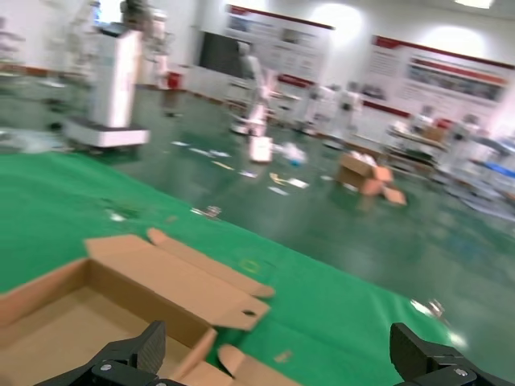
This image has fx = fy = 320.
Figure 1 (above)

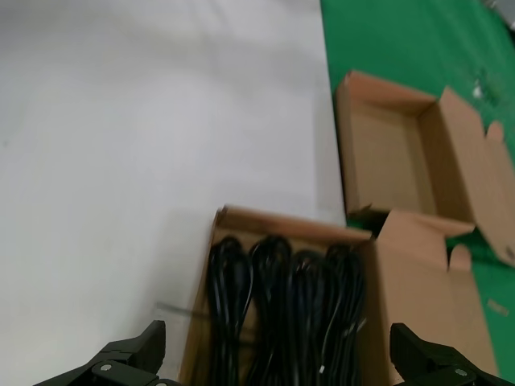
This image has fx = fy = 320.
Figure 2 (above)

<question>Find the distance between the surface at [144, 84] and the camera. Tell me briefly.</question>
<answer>About 0.41 m from the camera.</answer>
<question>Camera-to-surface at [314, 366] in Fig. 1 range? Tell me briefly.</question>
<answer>Roughly 0.46 m.</answer>
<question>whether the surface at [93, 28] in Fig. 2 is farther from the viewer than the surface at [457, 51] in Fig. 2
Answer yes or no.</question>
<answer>no</answer>
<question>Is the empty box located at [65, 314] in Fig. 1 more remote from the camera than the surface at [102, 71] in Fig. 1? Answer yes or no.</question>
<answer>no</answer>
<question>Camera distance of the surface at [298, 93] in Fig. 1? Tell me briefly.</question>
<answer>Somewhere near 6.30 m.</answer>
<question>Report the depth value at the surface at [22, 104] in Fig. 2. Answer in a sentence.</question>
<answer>It's roughly 0.35 m from the lens.</answer>
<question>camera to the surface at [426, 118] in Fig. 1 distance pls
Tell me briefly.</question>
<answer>Roughly 5.50 m from the viewpoint.</answer>
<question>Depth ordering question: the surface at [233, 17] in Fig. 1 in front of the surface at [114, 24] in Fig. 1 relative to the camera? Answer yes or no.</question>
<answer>no</answer>
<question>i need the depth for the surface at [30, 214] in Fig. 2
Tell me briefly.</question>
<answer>Looks like 0.30 m.</answer>
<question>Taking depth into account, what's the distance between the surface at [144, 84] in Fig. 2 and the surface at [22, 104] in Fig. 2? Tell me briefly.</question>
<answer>Roughly 0.14 m in a straight line.</answer>
